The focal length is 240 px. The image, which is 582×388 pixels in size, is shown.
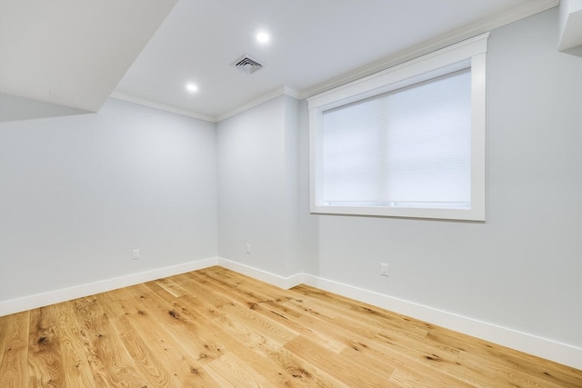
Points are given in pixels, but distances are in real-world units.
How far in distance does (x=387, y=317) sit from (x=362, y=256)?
0.59 meters

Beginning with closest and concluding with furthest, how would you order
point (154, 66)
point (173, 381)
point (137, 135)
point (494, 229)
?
point (173, 381), point (494, 229), point (154, 66), point (137, 135)

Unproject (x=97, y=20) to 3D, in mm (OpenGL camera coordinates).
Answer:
(-1082, 972, -1367)

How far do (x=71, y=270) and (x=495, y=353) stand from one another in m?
3.95

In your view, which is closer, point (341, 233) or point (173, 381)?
point (173, 381)

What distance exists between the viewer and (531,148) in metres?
1.69

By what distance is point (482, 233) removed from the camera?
1.88 meters

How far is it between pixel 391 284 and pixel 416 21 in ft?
7.33

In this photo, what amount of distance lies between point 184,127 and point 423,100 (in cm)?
314

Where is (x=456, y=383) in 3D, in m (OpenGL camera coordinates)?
(0.97, -1.11, -1.43)

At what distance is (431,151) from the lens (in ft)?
7.31

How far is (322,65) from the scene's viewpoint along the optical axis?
8.05 ft

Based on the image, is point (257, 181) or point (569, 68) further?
point (257, 181)

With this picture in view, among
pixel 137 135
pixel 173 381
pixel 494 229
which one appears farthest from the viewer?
pixel 137 135

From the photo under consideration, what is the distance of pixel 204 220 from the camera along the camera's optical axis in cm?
386

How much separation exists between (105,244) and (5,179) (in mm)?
1073

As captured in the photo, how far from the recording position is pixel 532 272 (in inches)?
66.5

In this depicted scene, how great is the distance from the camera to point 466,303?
1944mm

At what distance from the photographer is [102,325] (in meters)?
2.10

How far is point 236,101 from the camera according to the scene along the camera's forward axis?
332 centimetres

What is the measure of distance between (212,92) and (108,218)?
1976mm

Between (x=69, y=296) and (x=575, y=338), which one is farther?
(x=69, y=296)

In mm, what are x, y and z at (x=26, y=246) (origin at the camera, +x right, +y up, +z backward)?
(-2617, -523, -2420)
